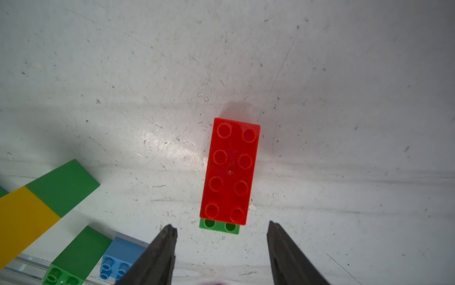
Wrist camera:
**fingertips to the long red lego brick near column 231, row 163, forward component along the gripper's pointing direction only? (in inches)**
0.9 in

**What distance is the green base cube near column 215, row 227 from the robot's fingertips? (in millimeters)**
23 mm

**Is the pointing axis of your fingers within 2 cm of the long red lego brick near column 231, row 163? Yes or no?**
No

